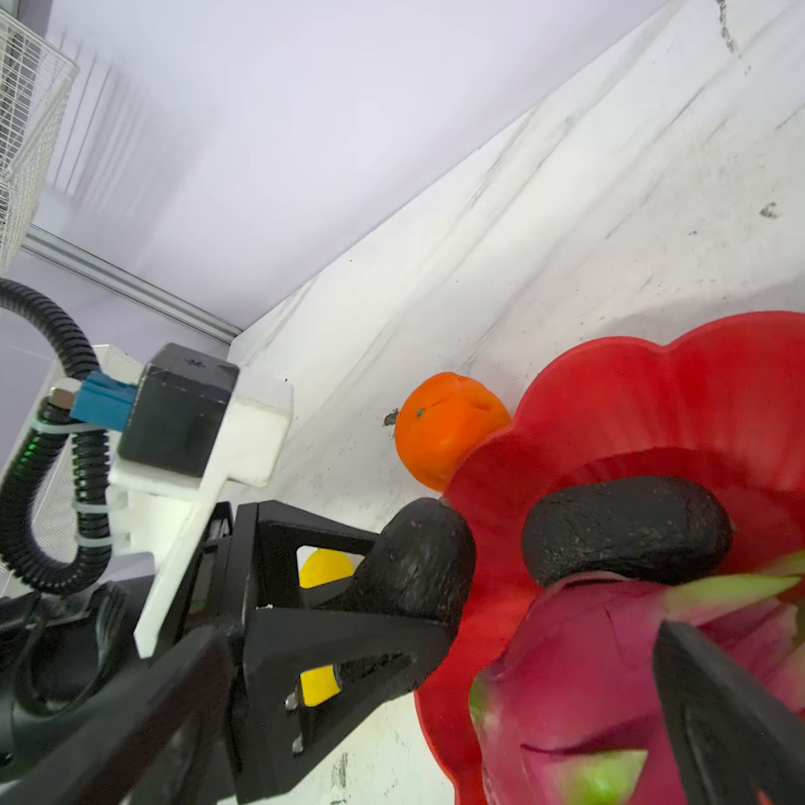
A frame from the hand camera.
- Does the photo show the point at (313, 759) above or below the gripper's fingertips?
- below
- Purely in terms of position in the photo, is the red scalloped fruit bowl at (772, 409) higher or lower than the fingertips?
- higher
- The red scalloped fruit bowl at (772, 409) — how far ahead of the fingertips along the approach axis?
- 103 millimetres
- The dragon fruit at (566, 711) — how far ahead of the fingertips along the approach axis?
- 26 millimetres
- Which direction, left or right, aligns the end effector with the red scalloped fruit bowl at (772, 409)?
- right
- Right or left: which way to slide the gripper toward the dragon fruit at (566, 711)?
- right
